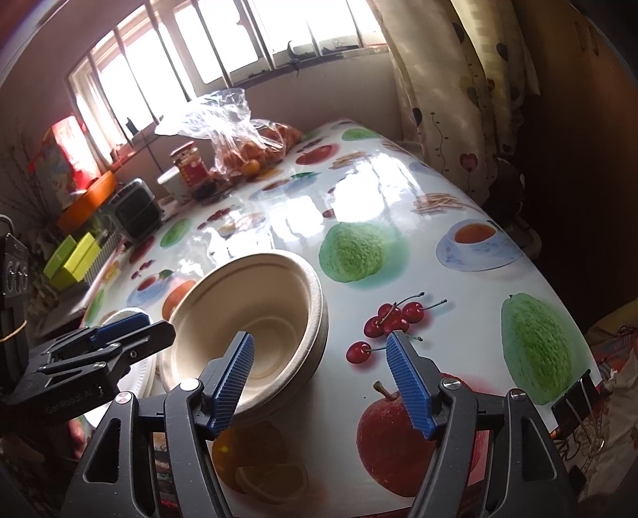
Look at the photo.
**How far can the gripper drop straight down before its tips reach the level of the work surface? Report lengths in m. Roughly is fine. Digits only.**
0.05

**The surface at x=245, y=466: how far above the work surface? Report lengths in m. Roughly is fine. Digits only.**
0.00

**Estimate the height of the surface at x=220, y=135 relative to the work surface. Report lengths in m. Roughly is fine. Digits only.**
0.11

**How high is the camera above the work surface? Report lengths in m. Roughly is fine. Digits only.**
0.17

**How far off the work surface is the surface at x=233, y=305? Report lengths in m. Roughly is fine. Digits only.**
0.03

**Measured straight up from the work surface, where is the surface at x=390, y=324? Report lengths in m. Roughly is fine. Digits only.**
0.00

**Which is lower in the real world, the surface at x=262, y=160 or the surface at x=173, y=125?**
surface at x=262, y=160

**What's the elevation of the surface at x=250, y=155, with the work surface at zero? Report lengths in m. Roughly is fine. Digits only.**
0.04

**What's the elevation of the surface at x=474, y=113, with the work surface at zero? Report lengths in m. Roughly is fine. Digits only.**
0.04

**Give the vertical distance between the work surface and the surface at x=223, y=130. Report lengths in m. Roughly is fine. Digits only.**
0.11

